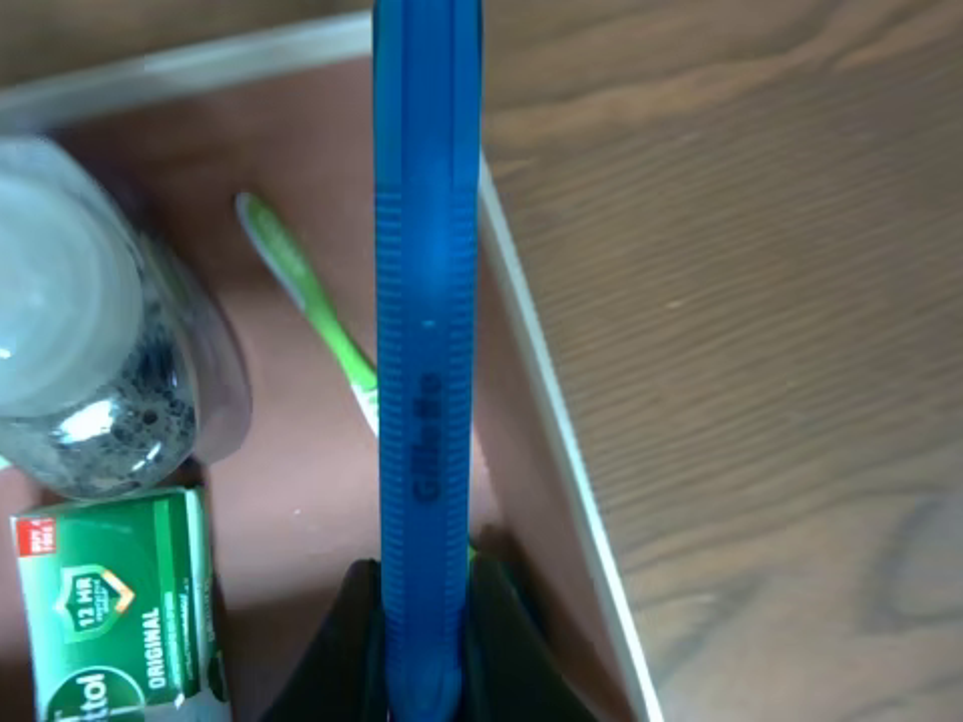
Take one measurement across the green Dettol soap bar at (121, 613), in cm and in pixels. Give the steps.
Physical size ≈ 5.1 cm
Edges: (28, 624), (209, 603)
Size in pixels = √((209 − 28)² + (624 − 603)²) = 182 px
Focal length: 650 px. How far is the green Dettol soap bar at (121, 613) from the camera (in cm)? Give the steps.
Distance = focal length × physical size ÷ size in pixels = 650 × 5.1 ÷ 182 = 18.2 cm
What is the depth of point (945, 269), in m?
0.27
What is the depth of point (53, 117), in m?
0.15
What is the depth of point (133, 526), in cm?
19.6
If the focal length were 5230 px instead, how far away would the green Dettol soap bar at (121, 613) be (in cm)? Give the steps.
Distance = focal length × physical size ÷ size in pixels = 5230 × 5.1 ÷ 182 = 146.6 cm
